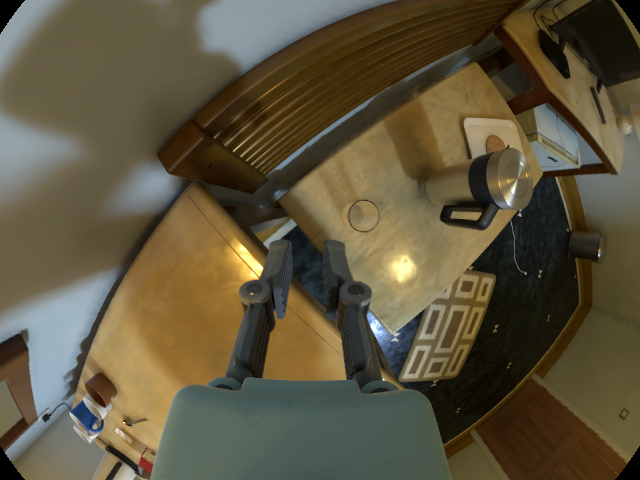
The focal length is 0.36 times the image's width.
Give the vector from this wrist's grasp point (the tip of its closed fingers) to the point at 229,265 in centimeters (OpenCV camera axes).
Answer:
(-10.7, 1.5, 14.0)

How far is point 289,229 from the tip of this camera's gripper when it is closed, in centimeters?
93.5

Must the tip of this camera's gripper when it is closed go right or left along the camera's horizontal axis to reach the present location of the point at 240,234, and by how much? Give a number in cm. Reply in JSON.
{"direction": "left", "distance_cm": 9.1}

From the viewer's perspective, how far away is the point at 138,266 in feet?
0.89

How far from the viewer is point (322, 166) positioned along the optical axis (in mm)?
530

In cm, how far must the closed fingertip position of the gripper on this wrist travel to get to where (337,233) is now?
42.1

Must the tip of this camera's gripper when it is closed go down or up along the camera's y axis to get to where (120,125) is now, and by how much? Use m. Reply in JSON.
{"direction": "up", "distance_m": 0.101}

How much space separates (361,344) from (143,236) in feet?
1.16

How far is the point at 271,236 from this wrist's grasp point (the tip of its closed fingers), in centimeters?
95.0

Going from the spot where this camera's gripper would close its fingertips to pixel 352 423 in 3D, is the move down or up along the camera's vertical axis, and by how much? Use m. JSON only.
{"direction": "down", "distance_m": 0.024}

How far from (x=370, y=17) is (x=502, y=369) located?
2.25 metres

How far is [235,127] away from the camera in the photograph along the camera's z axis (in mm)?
210

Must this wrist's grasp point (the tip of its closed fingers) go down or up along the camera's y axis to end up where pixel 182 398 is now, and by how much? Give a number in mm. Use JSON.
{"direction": "down", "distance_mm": 22}

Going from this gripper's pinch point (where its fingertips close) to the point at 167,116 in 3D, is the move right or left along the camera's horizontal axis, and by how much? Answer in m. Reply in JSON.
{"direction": "left", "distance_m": 0.120}

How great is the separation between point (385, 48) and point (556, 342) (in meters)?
2.91

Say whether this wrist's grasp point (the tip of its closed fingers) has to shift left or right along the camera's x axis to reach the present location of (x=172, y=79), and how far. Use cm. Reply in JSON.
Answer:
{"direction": "left", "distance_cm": 9.9}

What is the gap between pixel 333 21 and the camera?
0.16 metres

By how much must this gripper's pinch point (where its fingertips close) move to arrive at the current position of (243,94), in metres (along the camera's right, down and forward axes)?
(-0.060, -0.147, 0.032)

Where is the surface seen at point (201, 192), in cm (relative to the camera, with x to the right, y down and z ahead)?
(-15.2, -6.1, 26.3)

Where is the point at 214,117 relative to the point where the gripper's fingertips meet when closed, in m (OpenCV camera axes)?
(-0.086, -0.126, 0.034)
